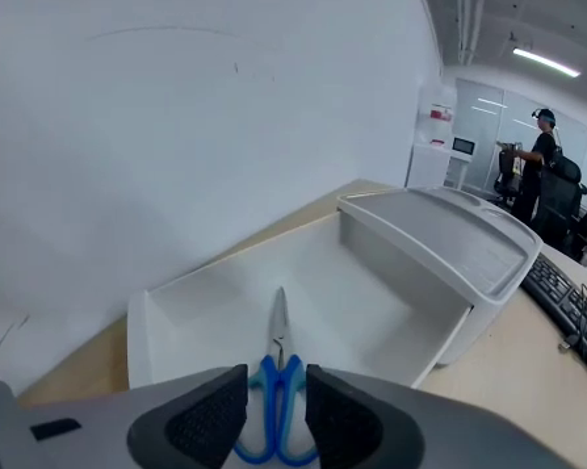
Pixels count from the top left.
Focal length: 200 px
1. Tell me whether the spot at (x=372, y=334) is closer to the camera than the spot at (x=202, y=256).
yes
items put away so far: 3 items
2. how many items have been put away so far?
3 items have been put away so far.
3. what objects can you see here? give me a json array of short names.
["scissors", "white bin", "gray lid", "keyboard", "desk", "person", "chair", "ceiling light", "gripper fingers"]
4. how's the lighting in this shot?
fairly even, cool indoor light
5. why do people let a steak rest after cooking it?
resting helps the meat hold on to its juices when you cut it.
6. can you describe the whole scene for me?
a gripper with black fingertips is at a pair of blue-handled scissors, with an open white bin on a light wood desk just beyond. a black keyboard sits off to the right, next to a white wall. in the background someone in dark clothes is standing near some office chairs.
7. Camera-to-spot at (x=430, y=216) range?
Around 7.8in.
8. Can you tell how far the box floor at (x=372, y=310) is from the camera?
6.7in from the camera.
